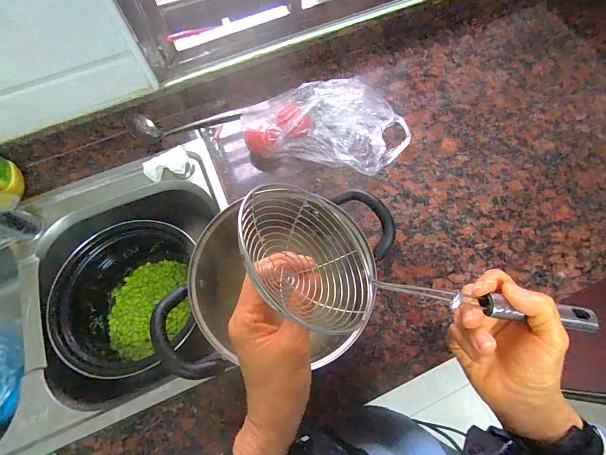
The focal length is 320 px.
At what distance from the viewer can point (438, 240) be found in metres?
0.51

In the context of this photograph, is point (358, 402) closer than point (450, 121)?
Yes

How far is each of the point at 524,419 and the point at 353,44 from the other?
2.207 ft

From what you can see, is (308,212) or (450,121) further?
(450,121)

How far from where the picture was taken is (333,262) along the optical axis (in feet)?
0.80

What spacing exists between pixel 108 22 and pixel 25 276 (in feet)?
1.37

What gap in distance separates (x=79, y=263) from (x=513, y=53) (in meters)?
0.92

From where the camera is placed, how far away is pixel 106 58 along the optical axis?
507 millimetres

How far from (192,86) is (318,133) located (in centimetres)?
26.1

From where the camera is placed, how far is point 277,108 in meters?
0.55

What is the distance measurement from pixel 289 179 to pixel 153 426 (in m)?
0.41

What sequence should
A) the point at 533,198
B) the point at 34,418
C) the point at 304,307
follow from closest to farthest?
the point at 304,307
the point at 34,418
the point at 533,198

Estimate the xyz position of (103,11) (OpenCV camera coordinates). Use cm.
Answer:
(-28.9, -31.2, 45.8)

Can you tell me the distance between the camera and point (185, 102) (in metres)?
0.60

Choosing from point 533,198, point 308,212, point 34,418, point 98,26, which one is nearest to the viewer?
point 308,212

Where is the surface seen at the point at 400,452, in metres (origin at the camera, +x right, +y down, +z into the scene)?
(0.127, 0.293, 0.412)

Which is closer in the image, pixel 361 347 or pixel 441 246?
pixel 361 347

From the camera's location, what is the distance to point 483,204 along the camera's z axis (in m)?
0.53

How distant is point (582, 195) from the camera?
1.744ft

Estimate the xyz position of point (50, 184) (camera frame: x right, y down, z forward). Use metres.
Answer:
(-0.471, -0.080, 0.592)

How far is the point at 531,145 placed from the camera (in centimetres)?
57.4

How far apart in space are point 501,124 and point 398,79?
214 millimetres

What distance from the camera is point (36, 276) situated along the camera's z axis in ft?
1.70
